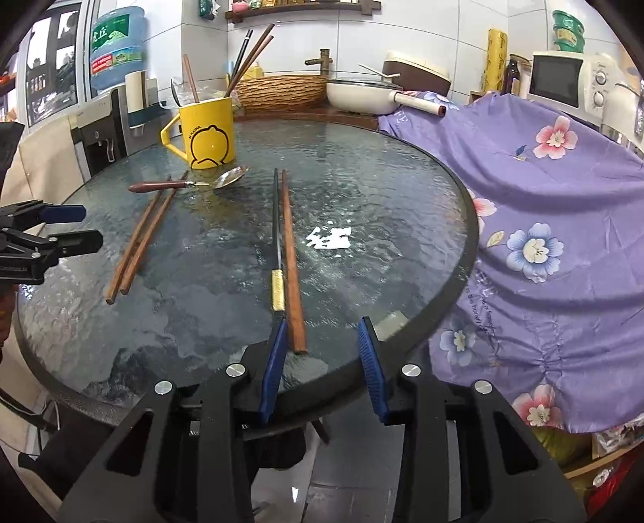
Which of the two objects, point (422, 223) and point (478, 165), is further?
point (478, 165)

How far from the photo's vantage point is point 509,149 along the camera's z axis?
0.515m

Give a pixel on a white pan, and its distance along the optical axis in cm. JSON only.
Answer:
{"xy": [362, 96], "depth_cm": 68.0}

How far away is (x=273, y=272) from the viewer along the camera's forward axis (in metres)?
0.168

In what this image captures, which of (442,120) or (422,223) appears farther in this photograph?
(442,120)

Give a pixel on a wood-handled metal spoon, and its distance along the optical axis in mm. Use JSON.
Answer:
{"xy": [189, 184], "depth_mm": 280}

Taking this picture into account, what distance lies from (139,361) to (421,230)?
243 mm

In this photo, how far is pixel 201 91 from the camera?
766mm

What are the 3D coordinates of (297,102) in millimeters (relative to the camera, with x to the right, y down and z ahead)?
(-88, -581, 783)

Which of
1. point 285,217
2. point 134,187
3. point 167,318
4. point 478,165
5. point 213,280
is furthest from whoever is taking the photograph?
point 478,165

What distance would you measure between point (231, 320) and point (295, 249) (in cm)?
7.5

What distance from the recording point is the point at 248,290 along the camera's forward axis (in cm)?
15.6

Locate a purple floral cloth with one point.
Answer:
(555, 225)

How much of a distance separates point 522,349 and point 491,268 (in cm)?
19.8

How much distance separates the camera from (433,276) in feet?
0.555

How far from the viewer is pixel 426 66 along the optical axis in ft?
2.359

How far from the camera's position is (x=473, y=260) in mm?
181

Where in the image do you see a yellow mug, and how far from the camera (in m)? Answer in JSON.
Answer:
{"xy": [209, 133], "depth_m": 0.298}

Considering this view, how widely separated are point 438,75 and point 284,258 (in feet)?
3.476

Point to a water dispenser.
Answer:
[116,48]

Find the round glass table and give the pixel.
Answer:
(387,208)

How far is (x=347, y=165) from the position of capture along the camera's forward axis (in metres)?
0.337

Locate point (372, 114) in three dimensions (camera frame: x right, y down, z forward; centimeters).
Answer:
(17.8, -50.4, 74.2)
